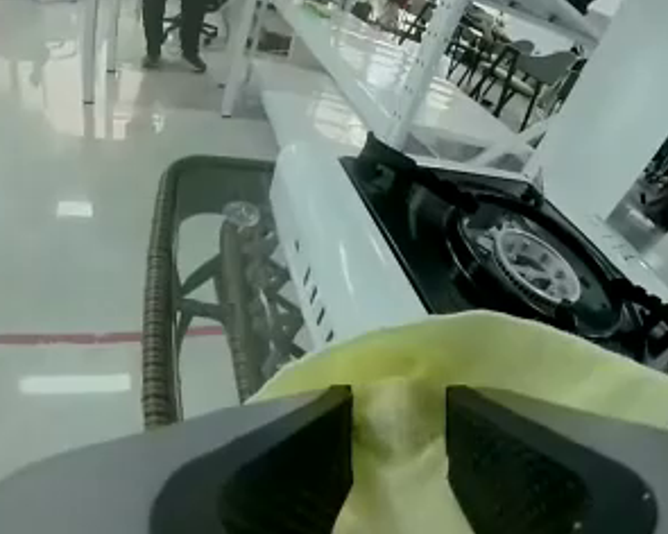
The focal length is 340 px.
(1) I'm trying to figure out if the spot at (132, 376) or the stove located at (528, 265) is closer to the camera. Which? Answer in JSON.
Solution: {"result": "stove located at (528, 265)"}
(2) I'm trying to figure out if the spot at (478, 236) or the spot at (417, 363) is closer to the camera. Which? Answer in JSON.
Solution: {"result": "spot at (417, 363)"}
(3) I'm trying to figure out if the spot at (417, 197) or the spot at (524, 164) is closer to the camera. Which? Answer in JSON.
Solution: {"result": "spot at (417, 197)"}
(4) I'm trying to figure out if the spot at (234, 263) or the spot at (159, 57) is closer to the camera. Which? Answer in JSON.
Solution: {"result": "spot at (234, 263)"}
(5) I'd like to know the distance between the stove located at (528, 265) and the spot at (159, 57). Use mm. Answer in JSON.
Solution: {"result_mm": 2764}
